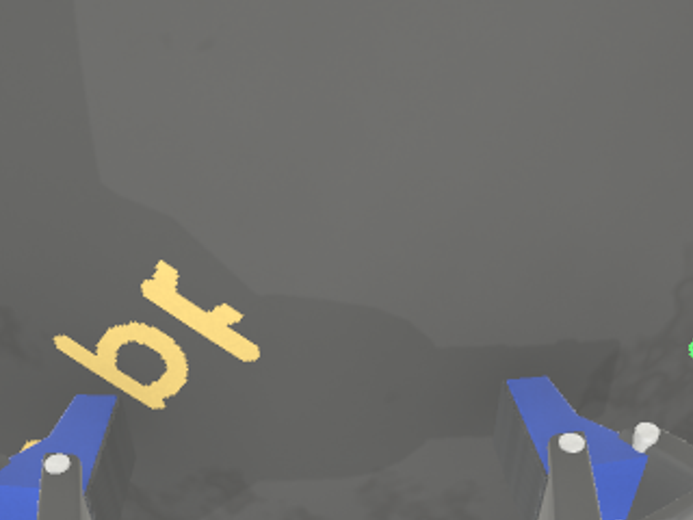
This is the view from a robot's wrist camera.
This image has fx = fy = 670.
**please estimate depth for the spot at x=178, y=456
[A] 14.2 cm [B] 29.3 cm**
[A] 14.2 cm

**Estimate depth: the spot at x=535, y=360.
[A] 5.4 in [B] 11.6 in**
[A] 5.4 in

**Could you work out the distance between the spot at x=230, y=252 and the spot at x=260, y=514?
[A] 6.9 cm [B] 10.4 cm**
[A] 6.9 cm

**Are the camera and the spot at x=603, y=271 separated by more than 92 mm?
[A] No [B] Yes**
[B] Yes

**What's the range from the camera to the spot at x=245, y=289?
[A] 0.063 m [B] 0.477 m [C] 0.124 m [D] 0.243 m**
[C] 0.124 m

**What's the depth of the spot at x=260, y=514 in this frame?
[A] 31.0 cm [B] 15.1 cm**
[B] 15.1 cm

